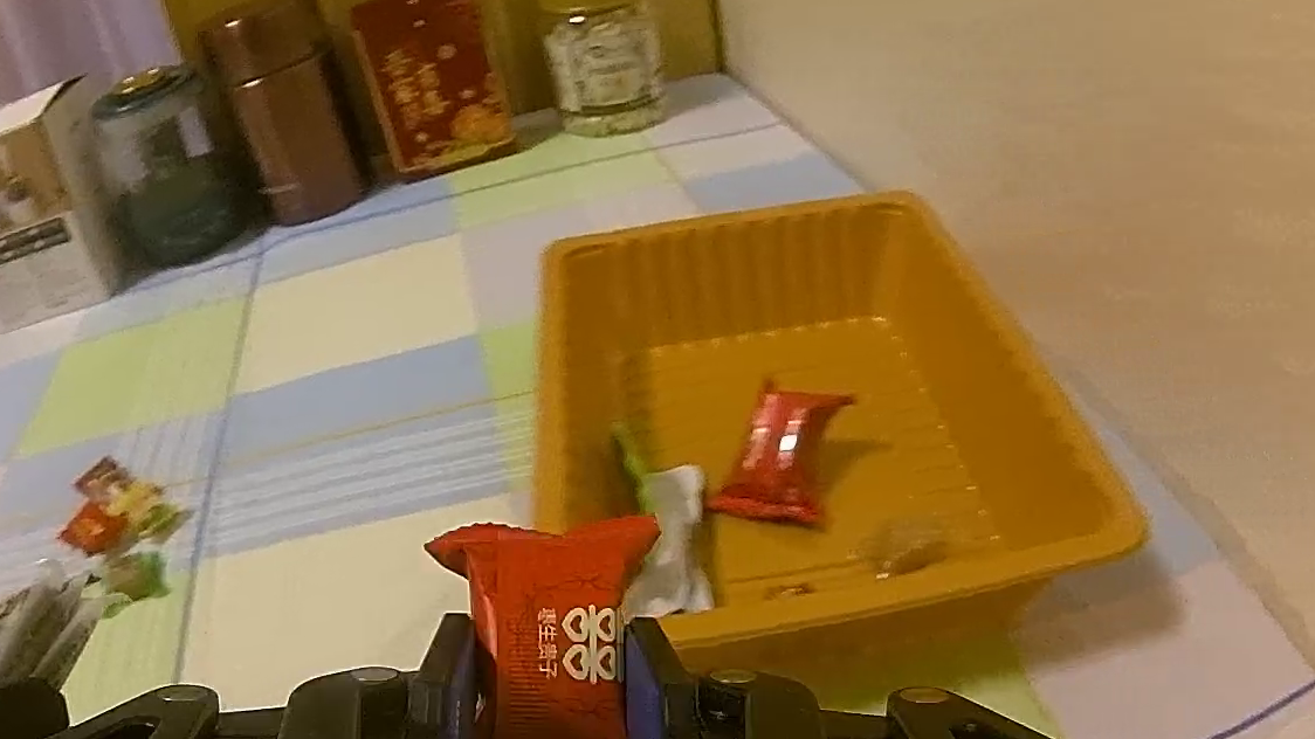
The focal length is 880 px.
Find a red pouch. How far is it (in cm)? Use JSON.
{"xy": [775, 476], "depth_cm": 37.2}
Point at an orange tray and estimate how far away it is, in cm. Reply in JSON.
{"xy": [665, 329], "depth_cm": 49.0}
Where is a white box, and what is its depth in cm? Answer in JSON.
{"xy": [14, 186], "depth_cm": 63.6}
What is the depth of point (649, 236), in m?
0.468
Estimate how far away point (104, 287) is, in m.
0.712
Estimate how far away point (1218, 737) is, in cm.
24.4
